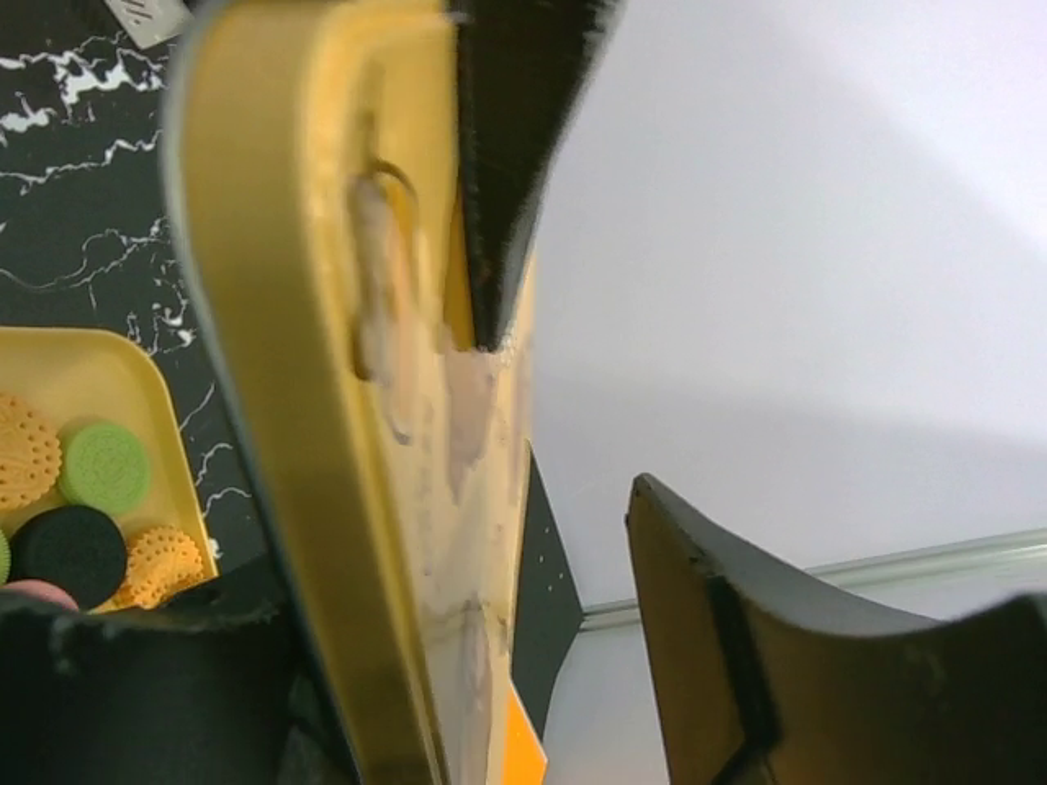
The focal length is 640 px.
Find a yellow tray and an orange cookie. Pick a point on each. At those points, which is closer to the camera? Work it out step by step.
Yellow tray: at (82, 376), depth ≈ 29.9 cm
Orange cookie: at (30, 450), depth ≈ 25.7 cm
Depths: 25.7 < 29.9
Answer: orange cookie
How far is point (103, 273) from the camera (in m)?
0.33
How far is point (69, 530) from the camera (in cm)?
26.4
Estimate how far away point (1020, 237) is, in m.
0.62
